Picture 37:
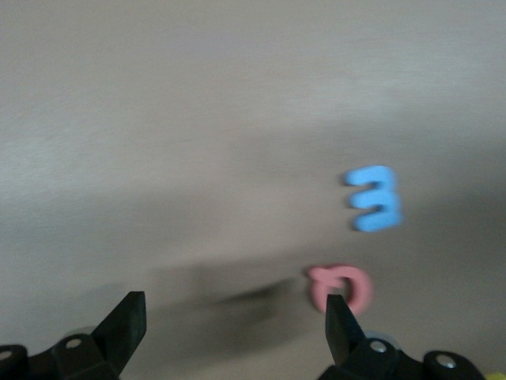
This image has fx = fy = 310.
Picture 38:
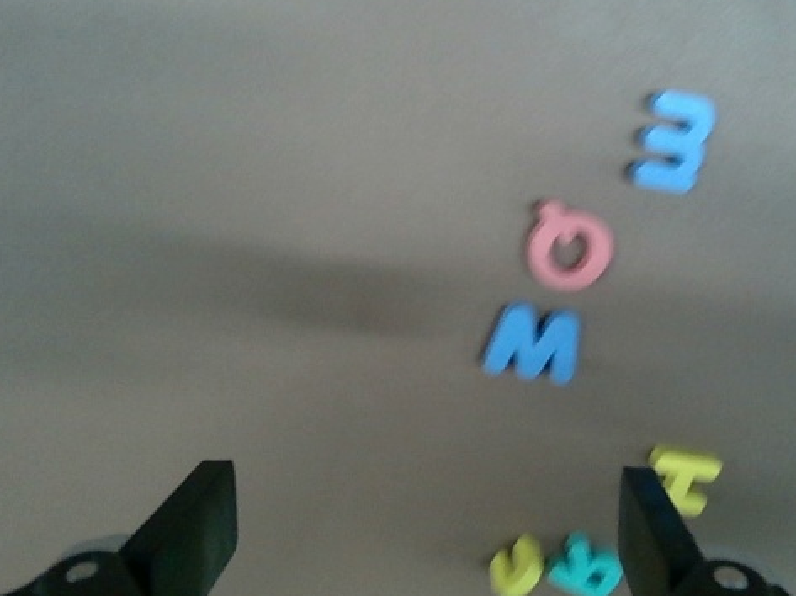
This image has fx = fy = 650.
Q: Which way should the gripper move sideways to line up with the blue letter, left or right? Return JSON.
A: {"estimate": "right"}
